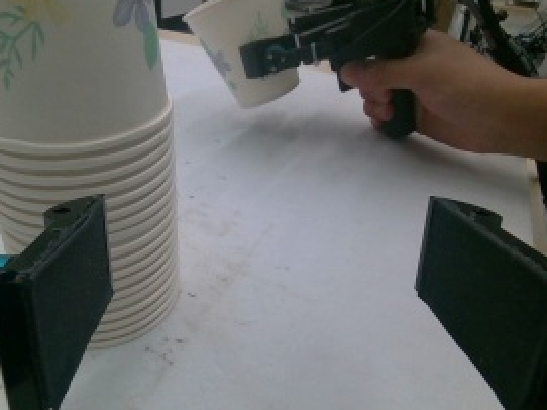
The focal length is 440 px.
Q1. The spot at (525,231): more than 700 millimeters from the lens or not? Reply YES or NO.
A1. NO.

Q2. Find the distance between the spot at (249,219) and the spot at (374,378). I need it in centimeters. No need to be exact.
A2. 12 centimeters.

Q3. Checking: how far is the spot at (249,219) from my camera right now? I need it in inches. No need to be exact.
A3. 10 inches.

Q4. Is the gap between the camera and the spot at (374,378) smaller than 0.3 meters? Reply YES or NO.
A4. YES.

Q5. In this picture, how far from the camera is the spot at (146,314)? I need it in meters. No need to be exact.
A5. 0.18 meters.

